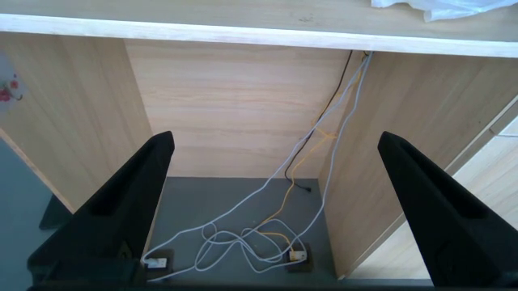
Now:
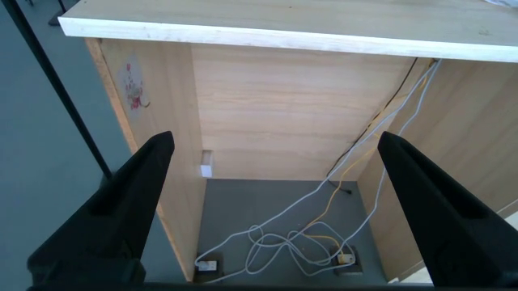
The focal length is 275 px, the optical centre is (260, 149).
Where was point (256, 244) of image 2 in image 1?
[208, 241]
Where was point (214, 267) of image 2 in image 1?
[163, 265]
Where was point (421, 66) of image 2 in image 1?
[355, 61]
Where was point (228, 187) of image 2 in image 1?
[187, 185]
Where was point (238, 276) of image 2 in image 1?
[187, 273]
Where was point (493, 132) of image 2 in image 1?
[408, 124]
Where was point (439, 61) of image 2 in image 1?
[369, 55]
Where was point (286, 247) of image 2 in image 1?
[237, 244]
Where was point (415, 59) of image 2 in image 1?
[350, 52]
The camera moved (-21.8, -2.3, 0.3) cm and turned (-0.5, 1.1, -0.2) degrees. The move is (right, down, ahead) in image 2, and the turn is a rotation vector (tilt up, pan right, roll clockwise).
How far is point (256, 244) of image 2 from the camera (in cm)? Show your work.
Same point in image 1: (208, 241)
Lens distortion: small
With the camera's turn undone = (208, 241) rotated by (0.5, -1.1, 0.2) degrees = (202, 238)
Parallax in x = 202 - 256 = -54 px
Pixels from centre = 202 - 260 = -58 px
Depth = (focal length * move right - pixels from centre * move ahead) / parallax = (275 * (-21.8) - (-58) * 0.3) / (-54) = (-5995 - (-17.4)) / (-54) = -5977.6 / (-54) = 110.7 cm
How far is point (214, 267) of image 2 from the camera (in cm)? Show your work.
Same point in image 1: (163, 265)
Lens distortion: small
With the camera's turn undone = (163, 265) rotated by (0.5, -1.1, 0.2) degrees = (157, 263)
Parallax in x = 157 - 214 = -57 px
Pixels from centre = 157 - 260 = -103 px
Depth = (focal length * move right - pixels from centre * move ahead) / parallax = (275 * (-21.8) - (-103) * 0.3) / (-57) = (-5995 - (-30.9)) / (-57) = -5964.1 / (-57) = 104.6 cm
